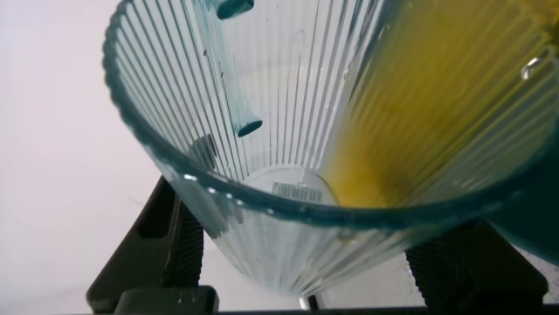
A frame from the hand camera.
Range to the spot at 402,277?
a) 57.4 cm
b) 37.3 cm
c) 136.1 cm
d) 88.4 cm
b) 37.3 cm
